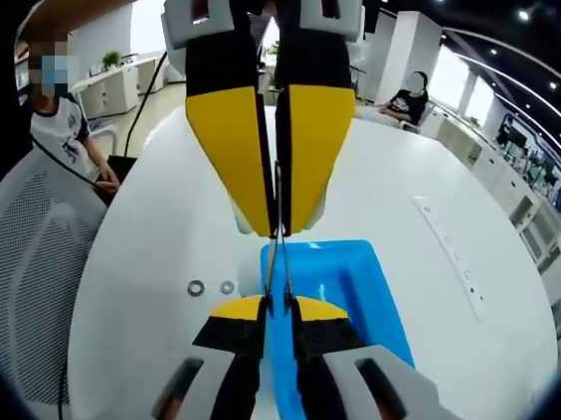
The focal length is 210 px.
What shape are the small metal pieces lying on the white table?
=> They are round rings with a hole in the middle.
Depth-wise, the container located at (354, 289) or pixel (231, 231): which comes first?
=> the container located at (354, 289)
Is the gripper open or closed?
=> Closed or nearly closed
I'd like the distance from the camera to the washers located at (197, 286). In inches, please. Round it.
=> 8 inches
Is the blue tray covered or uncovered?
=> The blue tray is uncovered, with its inside in view.
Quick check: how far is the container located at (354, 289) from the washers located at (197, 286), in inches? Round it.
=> 7 inches
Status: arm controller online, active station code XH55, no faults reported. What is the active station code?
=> XH55
